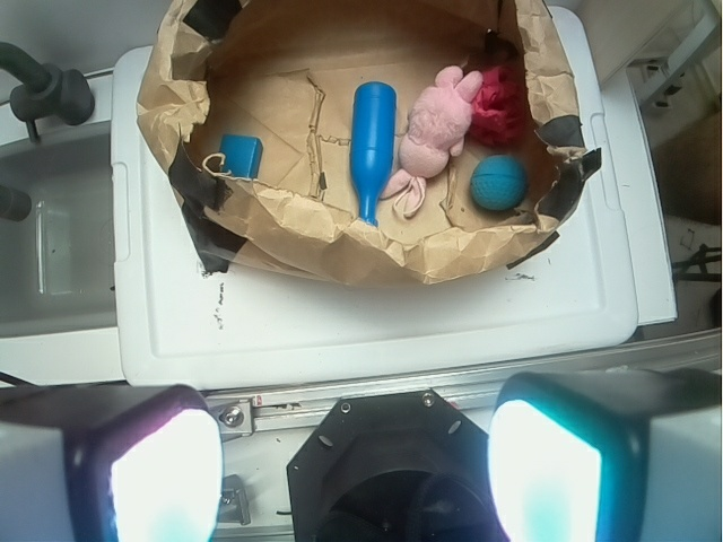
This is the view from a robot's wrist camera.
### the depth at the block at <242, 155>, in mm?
289mm

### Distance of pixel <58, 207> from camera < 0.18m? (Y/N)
N

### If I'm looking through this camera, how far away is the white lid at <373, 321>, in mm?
293mm

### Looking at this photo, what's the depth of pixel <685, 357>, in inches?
11.1in

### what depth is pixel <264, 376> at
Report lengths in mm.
293mm

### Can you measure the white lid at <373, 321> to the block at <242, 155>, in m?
0.166m

